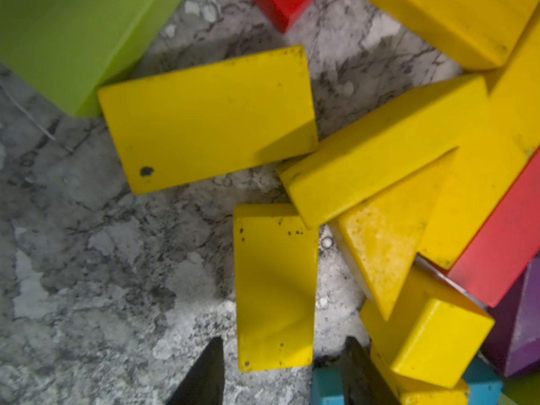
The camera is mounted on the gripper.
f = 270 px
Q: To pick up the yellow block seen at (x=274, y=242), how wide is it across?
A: 3 cm.
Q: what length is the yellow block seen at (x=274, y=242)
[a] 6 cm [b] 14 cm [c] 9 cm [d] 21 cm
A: a
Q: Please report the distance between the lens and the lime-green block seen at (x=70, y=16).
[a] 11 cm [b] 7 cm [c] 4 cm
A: b
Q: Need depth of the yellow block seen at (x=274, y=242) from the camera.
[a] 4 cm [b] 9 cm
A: b
